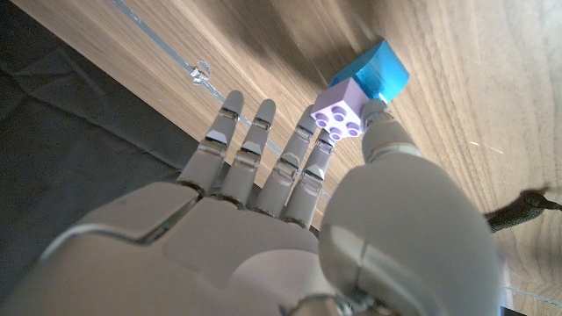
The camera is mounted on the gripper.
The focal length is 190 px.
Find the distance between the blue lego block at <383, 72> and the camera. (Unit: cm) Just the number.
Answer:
12.4
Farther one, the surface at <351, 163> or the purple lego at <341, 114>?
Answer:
surface at <351, 163>
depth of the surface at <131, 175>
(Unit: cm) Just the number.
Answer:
42.3
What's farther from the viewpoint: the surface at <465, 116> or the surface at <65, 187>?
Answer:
surface at <65, 187>
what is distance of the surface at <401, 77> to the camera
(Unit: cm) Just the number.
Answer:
12.6
